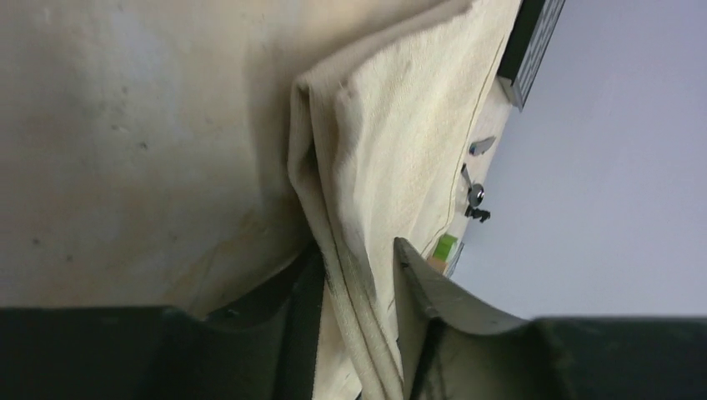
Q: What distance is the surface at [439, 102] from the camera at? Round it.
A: about 19 cm
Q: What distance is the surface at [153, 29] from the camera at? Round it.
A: about 6 cm
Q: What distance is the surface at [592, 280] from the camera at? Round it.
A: about 75 cm
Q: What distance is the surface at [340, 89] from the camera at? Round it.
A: about 10 cm
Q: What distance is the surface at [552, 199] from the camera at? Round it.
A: about 75 cm
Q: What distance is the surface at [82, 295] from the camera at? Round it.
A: about 7 cm
